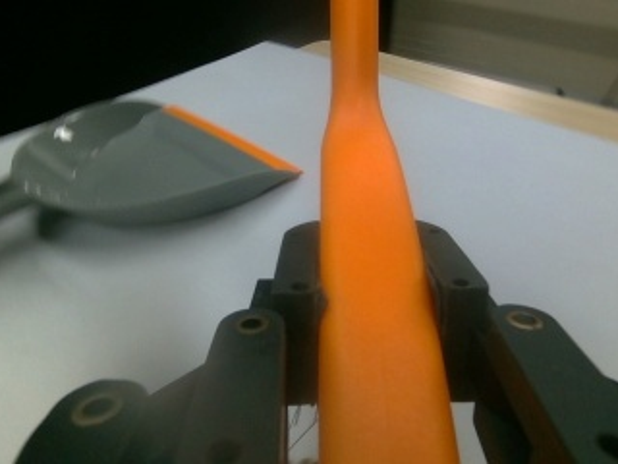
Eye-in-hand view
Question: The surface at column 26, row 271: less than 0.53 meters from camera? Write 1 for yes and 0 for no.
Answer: 1

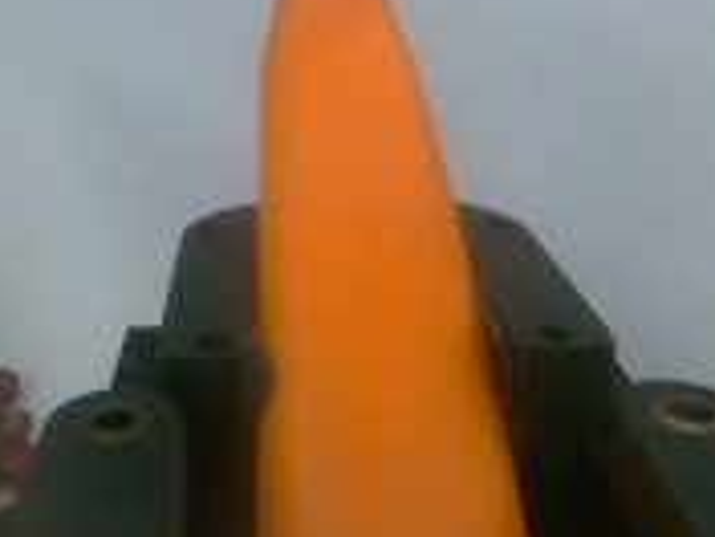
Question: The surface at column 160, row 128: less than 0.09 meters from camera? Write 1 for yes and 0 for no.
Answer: 0

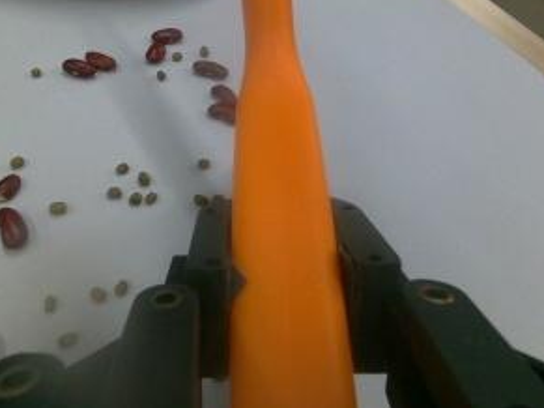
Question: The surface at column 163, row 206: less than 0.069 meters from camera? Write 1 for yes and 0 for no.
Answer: 0

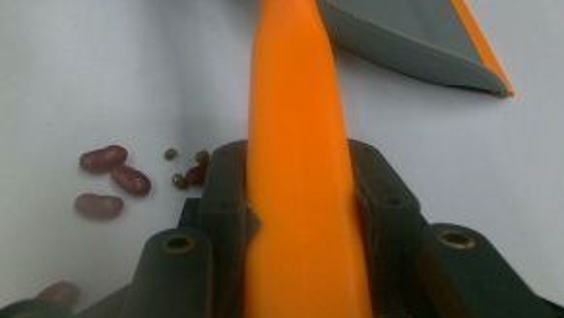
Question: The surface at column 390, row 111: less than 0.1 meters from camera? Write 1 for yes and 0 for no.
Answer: 0

